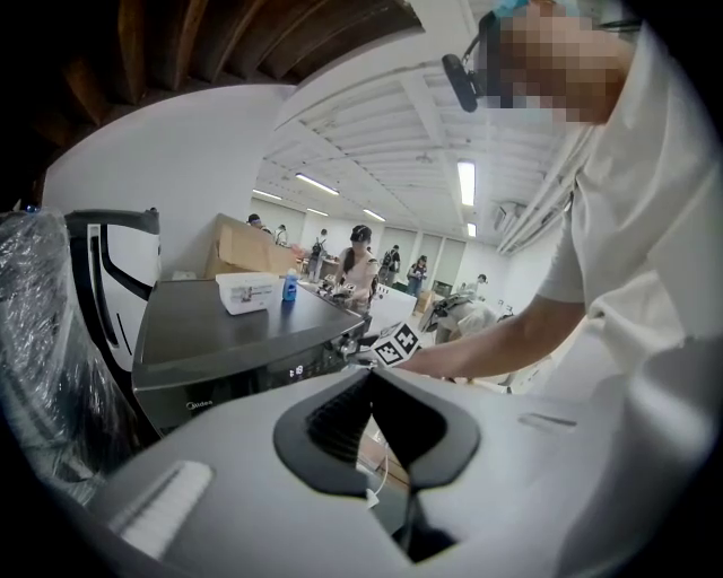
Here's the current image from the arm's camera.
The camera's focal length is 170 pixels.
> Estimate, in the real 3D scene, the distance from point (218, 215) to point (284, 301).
around 4.0 feet
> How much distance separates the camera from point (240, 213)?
around 4.2 feet
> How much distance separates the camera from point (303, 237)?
around 17.4 feet
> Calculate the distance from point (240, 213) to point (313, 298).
around 4.3 feet
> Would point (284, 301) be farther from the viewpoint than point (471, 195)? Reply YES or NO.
NO
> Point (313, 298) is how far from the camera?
around 2.2 feet
